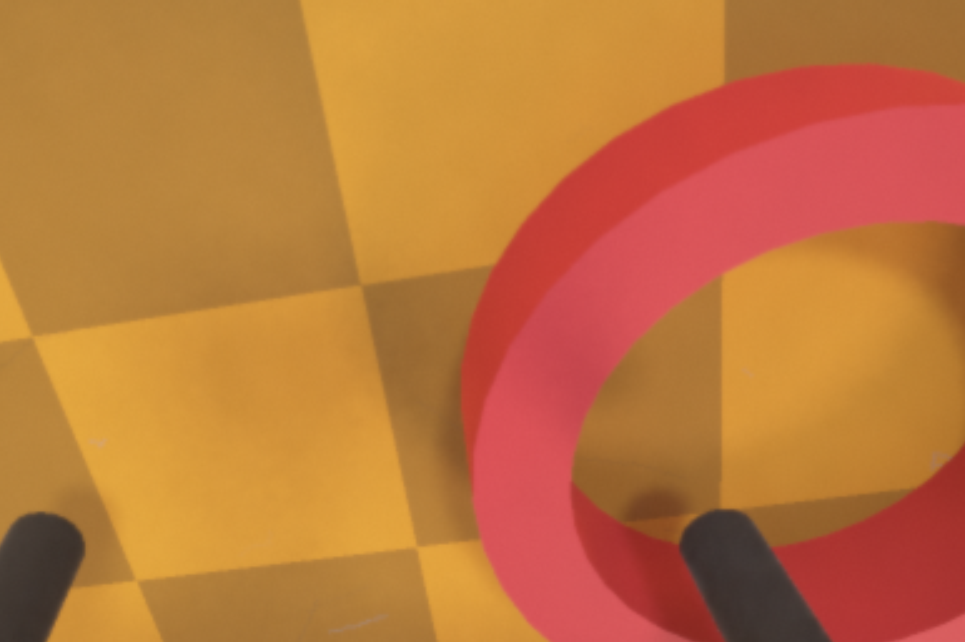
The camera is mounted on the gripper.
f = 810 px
For a straight-on approach to the roll of tape located at column 956, row 537, what lateral and vertical repositioning does the gripper need first in centimetres? Use a full sentence. Answer: Pointing the fingers straight at the roll of tape located at column 956, row 537 calls for a shift of 9.6 cm to the right and 0.5 cm down.
How far past the fingertips, in the pointing direction, is the point at column 472, row 322 in centimetres? Use a full sentence. Answer: The approach-axis offset between the TCP and the point at column 472, row 322 is 1.7 cm.
The point at column 472, row 322 right of the gripper? Answer: Yes.
